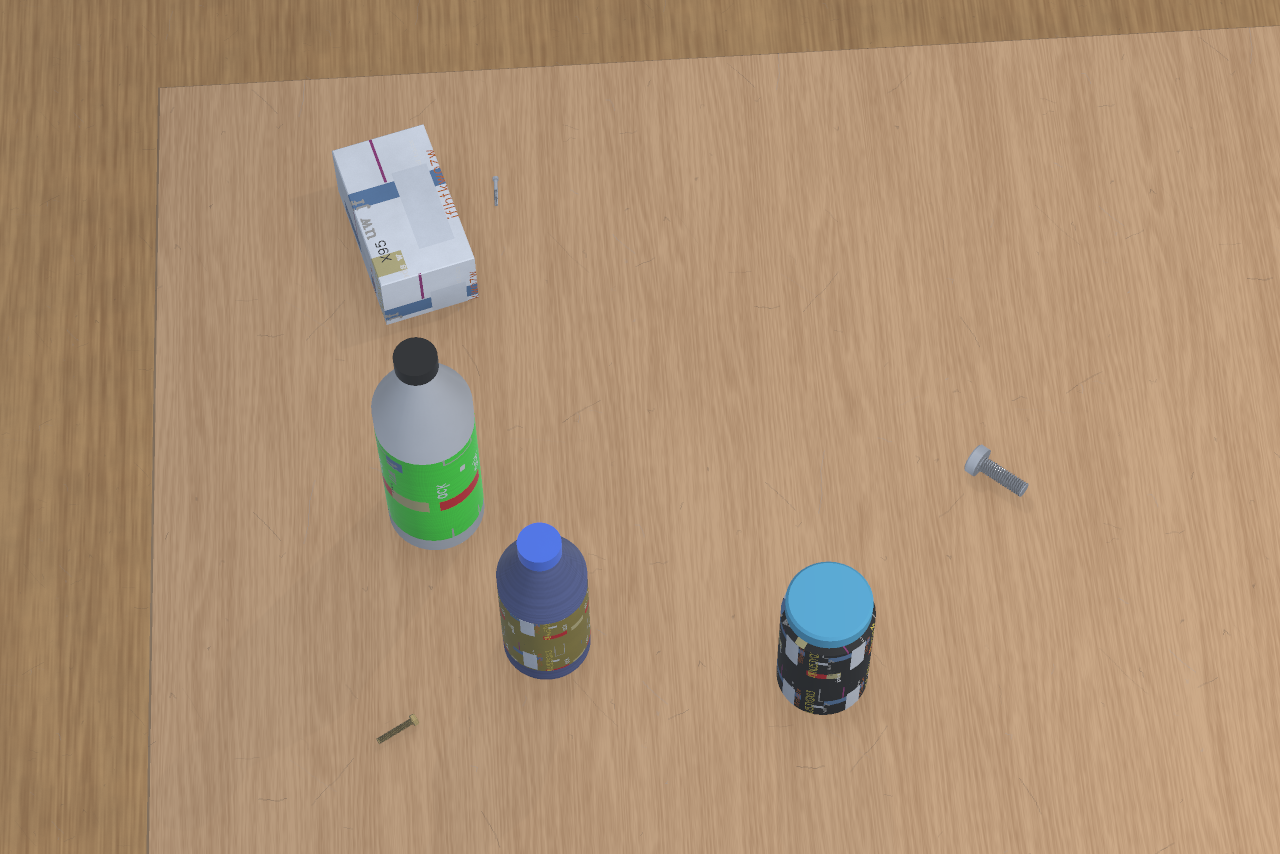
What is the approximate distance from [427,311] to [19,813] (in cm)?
100.4

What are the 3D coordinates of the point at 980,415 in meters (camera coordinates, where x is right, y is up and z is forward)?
(0.251, 0.008, 2.308)

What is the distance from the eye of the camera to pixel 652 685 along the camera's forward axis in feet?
7.235

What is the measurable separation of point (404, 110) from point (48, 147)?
1157 millimetres

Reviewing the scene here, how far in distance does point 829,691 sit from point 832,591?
87 millimetres

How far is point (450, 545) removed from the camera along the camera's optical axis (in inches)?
88.81

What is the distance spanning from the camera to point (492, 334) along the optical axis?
234.5 centimetres

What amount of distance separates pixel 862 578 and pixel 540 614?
0.218 metres

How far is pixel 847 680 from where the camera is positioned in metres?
2.144

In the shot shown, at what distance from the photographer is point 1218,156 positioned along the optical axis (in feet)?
7.925

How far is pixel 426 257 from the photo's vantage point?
7.581ft

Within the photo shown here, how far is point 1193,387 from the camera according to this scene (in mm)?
2317

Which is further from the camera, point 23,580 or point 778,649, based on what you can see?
point 23,580

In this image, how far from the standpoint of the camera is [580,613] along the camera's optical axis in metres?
2.145

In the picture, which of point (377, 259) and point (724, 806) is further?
point (377, 259)

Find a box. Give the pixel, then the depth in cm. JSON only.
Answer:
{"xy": [405, 224], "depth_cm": 232.5}

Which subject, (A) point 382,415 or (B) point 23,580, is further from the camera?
(B) point 23,580

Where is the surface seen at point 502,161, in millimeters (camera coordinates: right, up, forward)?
(-106, 205, 2419)
